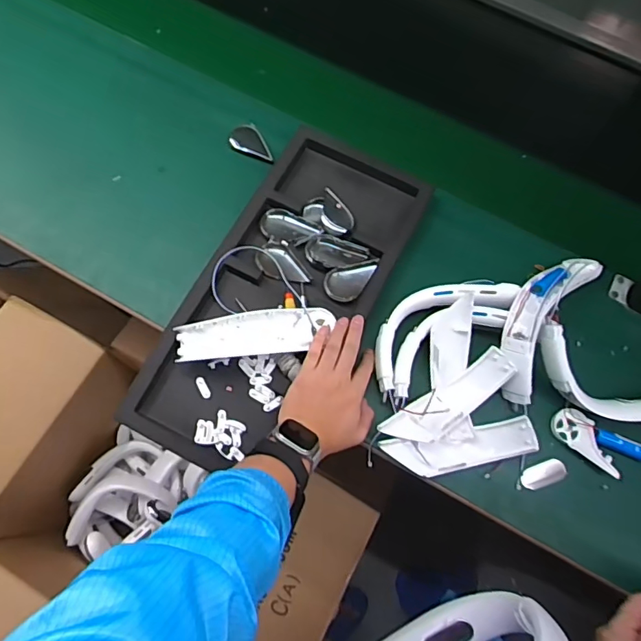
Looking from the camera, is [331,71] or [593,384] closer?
[593,384]

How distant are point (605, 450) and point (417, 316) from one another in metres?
0.296

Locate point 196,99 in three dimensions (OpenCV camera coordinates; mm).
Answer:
(-201, -358, 817)

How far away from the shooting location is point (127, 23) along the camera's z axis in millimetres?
1418

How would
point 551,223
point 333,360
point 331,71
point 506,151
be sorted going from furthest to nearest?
point 331,71, point 506,151, point 551,223, point 333,360

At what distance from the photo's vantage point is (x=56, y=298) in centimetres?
126.1

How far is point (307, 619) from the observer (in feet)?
2.755

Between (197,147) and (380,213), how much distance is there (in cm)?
30.7

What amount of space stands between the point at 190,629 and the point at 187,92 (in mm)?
779

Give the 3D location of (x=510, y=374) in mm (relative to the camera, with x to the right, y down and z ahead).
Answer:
(239, 68, 633)

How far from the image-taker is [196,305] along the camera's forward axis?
0.661 metres

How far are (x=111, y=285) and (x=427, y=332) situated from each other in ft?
1.448

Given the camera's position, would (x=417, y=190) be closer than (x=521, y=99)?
Yes

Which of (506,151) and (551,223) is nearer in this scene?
(551,223)

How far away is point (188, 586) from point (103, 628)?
5.8 centimetres

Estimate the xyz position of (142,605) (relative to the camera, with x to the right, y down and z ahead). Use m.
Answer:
(-0.096, 0.154, 0.273)

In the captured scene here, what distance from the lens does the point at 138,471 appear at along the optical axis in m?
1.162

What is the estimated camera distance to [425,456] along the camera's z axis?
624mm

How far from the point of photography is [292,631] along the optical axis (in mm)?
825

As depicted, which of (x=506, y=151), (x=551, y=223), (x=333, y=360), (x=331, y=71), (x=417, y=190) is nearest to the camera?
(x=333, y=360)

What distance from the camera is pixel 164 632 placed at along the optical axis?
0.888 feet

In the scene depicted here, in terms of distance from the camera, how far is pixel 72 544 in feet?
3.519

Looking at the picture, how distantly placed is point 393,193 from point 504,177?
0.557 metres
